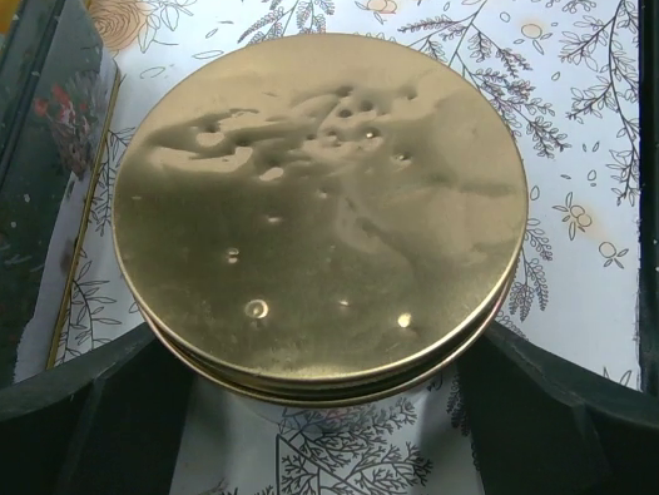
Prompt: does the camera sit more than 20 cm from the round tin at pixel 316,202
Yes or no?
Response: no

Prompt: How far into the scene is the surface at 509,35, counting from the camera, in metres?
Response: Around 0.214 m.

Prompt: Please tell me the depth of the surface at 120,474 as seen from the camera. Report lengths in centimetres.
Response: Estimated at 9.5 cm.

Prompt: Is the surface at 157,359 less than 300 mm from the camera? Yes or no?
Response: yes

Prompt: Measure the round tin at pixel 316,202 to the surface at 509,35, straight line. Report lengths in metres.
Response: My estimate is 0.167 m.

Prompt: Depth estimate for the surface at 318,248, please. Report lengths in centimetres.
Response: Looks like 9.0 cm.

